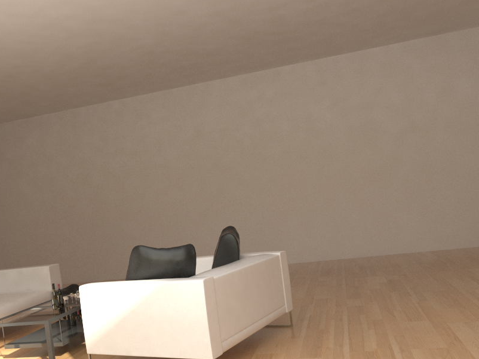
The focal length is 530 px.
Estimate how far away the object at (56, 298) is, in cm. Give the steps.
Edge pixels: (54, 283), (56, 310)
Physical size ~ 26.8 cm
Size in pixels = sqrt((56 - 54)**2 + (310 - 283)**2) = 27 px
Distance = focal length * physical size / size in pixels = 530 * 26.8 / 27 = 526.1 cm
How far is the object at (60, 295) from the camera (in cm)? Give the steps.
Edge pixels: (59, 284), (61, 309)
Physical size ~ 25.9 cm
Size in pixels = sqrt((61 - 59)**2 + (309 - 284)**2) = 25 px
Distance = focal length * physical size / size in pixels = 530 * 25.9 / 25 = 549.1 cm
